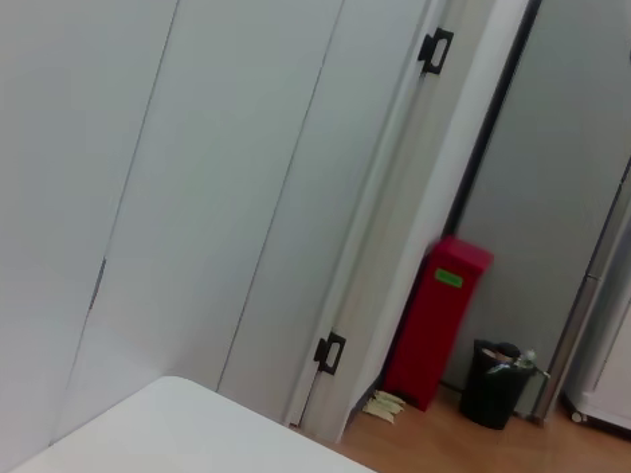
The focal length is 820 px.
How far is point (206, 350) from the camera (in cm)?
93.3
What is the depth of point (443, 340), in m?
3.068
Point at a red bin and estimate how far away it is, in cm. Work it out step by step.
Pixel: (438, 316)
Endpoints: (400, 395), (465, 242)
Apparent size = √((465 - 400)² + (395 - 242)²) = 166 px
Actual size ≈ 63.8 cm
Distance from the camera = focal length · actual size / apparent size = 820 · 63.8 / 166 = 315.2 cm
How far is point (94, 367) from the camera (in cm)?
67.2
